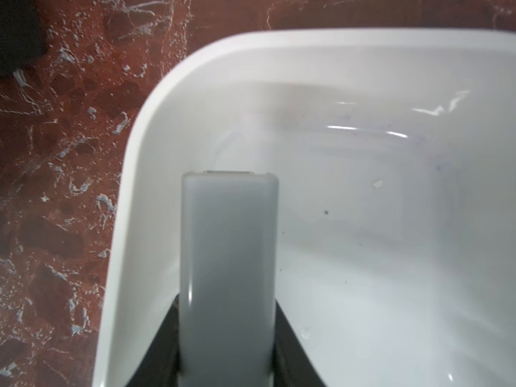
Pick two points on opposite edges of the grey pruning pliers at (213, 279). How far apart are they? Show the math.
True size ≈ 2.5 cm
Opposite edges: (180, 278), (274, 281)
Apparent size = √((274 - 180)² + (281 - 278)²) = 94 px
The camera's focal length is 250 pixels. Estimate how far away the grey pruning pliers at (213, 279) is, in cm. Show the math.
Depth = focal length × true size / apparent size = 250 × 2.5 / 94 = 6.6 cm
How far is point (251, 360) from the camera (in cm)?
6.6
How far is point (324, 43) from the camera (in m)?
0.087
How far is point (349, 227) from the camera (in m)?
0.135
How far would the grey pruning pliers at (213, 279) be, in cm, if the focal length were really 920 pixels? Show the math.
Depth = focal length × true size / apparent size = 920 × 2.5 / 94 = 24.5 cm
